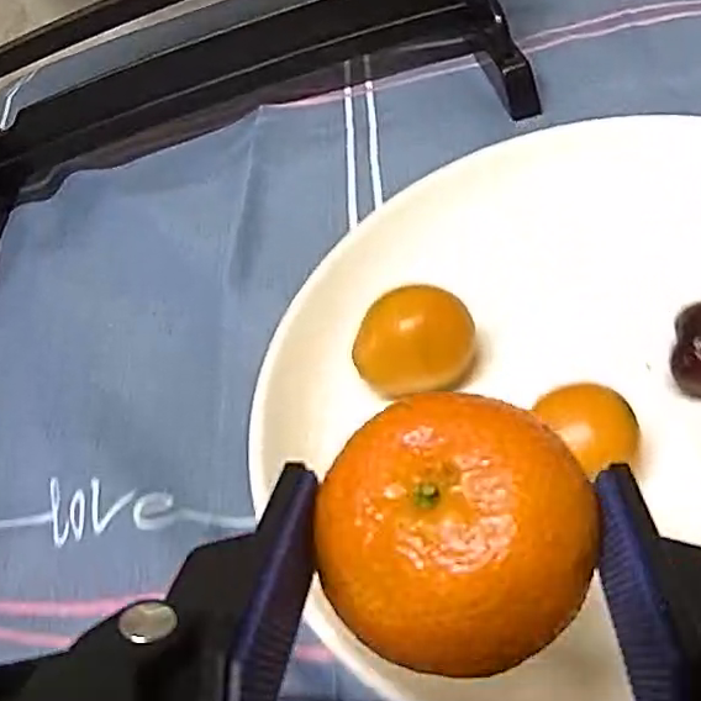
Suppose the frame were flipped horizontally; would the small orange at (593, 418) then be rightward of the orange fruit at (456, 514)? no
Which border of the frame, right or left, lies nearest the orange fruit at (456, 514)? right
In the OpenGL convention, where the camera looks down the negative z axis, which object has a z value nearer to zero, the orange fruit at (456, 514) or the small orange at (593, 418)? the orange fruit
